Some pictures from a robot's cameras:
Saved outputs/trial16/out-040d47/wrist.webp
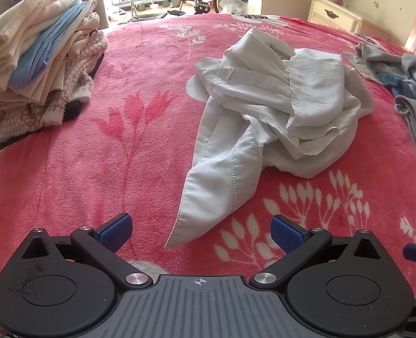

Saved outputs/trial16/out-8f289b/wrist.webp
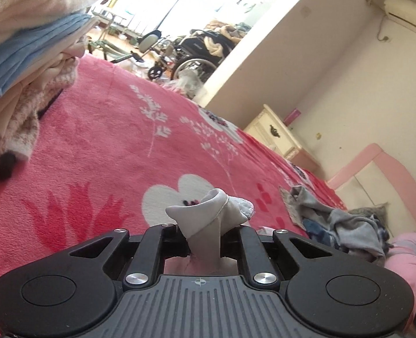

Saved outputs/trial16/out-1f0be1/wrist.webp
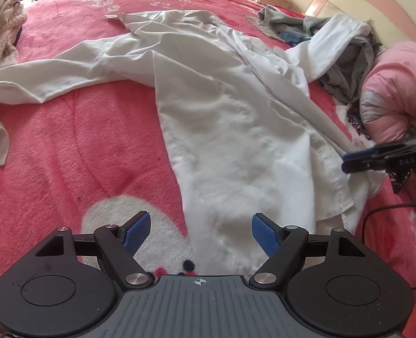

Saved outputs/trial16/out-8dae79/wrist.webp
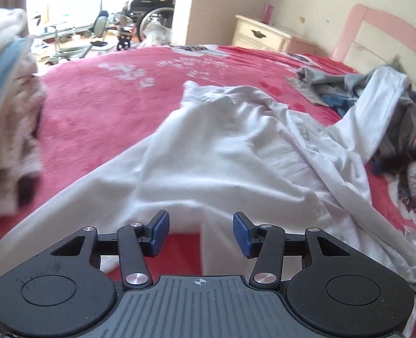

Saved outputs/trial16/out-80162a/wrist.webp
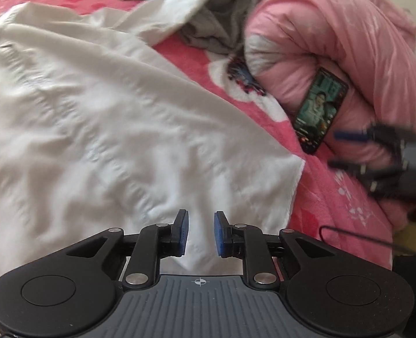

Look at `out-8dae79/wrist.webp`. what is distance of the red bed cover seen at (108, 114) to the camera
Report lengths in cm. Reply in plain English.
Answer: The red bed cover seen at (108, 114) has a depth from the camera of 35.6 cm.
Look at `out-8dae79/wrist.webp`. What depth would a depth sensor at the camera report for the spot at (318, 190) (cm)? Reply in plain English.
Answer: The spot at (318, 190) appears at a camera distance of 30.4 cm.
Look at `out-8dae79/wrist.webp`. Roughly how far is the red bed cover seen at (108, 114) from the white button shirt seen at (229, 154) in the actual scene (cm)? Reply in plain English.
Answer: The red bed cover seen at (108, 114) and the white button shirt seen at (229, 154) are 22.9 cm apart.
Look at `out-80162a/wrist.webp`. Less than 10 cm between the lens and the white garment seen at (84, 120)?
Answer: No.
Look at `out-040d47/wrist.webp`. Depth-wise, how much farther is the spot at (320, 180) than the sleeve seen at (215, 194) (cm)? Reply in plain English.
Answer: The distance from the camera to the spot at (320, 180) minus the distance to the sleeve seen at (215, 194) comes out to 3.4 cm.
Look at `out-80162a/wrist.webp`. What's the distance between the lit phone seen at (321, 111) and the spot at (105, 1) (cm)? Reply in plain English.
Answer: Between the lit phone seen at (321, 111) and the spot at (105, 1), the distance is 54.6 cm.
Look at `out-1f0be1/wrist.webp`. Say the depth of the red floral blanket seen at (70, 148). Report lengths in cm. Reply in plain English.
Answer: The red floral blanket seen at (70, 148) sits 19.1 cm from the camera.
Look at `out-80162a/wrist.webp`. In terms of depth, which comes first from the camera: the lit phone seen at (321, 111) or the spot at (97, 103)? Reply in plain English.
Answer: The lit phone seen at (321, 111) and the spot at (97, 103) differ in depth, and the closer of them is the spot at (97, 103).
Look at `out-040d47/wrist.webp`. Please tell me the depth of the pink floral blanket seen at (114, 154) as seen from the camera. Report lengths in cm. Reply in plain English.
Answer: The pink floral blanket seen at (114, 154) appears at a camera distance of 26.5 cm.
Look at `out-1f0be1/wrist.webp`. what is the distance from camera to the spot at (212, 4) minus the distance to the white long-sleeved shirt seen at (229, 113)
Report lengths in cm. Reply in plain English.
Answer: The additional distance from the camera to the spot at (212, 4), beyond the white long-sleeved shirt seen at (229, 113), is 32.8 cm.
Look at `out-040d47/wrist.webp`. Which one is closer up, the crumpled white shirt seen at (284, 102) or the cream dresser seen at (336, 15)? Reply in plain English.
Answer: Of the crumpled white shirt seen at (284, 102) and the cream dresser seen at (336, 15), the one in front from the camera's view is the crumpled white shirt.
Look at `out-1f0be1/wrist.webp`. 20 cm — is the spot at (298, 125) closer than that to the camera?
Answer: No.
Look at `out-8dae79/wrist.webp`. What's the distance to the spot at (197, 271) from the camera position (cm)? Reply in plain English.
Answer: From the lens, the spot at (197, 271) is about 19.9 cm away.
